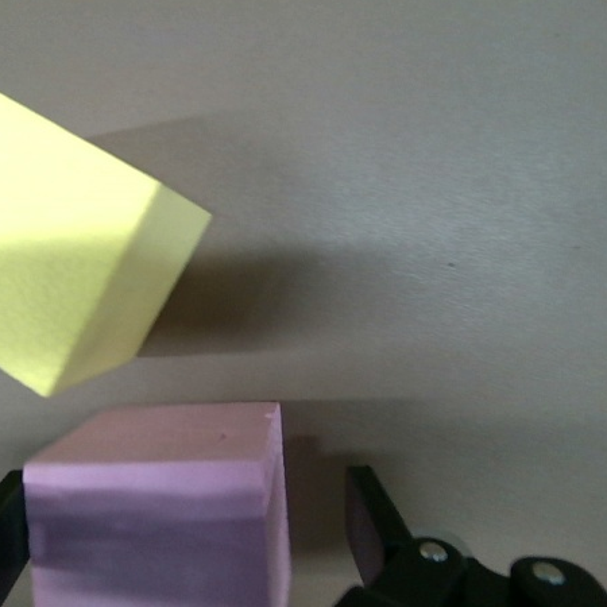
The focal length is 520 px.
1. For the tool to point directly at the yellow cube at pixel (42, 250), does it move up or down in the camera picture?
Up
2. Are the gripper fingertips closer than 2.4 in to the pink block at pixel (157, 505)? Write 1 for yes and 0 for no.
1
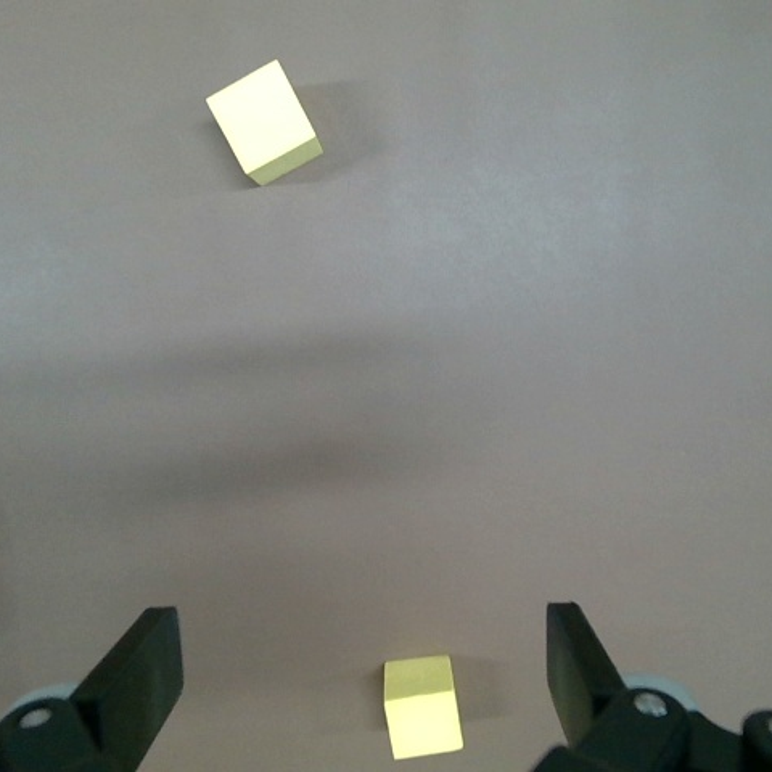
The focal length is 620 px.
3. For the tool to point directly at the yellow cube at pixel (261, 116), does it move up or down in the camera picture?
Up
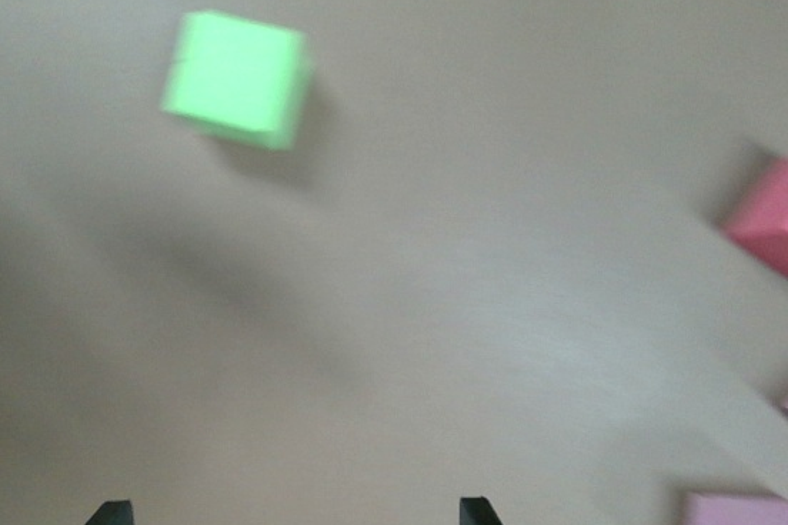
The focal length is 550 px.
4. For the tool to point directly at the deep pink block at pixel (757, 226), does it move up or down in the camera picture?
Up
